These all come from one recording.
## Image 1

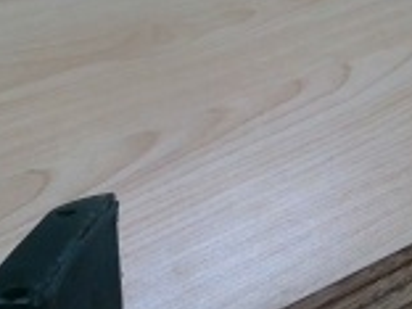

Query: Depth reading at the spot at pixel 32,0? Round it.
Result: Approximately 0.30 m.
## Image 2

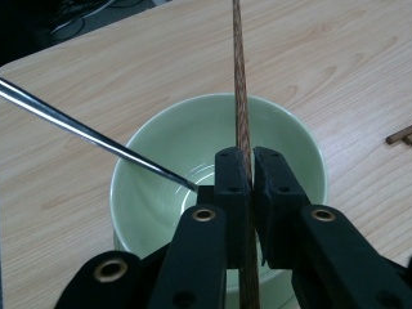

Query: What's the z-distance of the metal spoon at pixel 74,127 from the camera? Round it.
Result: Approximately 0.16 m.
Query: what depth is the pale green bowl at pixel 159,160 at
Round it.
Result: Approximately 0.19 m.
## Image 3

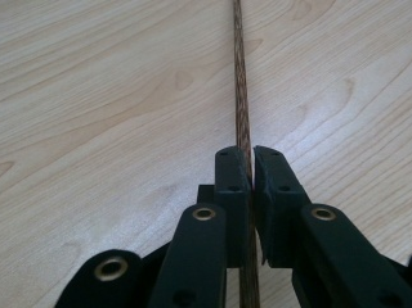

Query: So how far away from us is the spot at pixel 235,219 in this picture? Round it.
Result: Approximately 0.08 m.
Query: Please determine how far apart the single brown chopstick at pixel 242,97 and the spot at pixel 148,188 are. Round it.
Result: Approximately 0.07 m.
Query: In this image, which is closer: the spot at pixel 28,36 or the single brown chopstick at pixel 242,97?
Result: The single brown chopstick at pixel 242,97.
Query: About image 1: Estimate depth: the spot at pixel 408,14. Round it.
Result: Approximately 0.35 m.
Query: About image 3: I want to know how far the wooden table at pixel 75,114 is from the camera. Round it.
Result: Approximately 0.17 m.
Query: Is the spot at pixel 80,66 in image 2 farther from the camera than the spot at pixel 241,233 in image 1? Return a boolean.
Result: True
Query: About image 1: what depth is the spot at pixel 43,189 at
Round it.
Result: Approximately 0.22 m.
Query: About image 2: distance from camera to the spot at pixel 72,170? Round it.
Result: Approximately 0.26 m.
